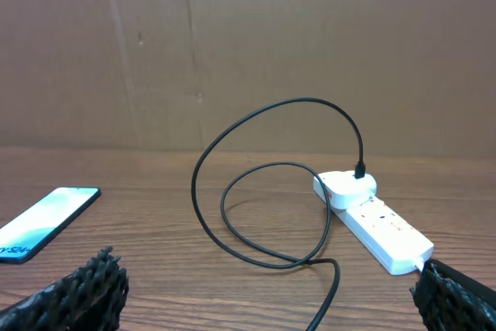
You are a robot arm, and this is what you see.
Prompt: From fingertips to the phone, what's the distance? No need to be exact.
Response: ~424 millimeters

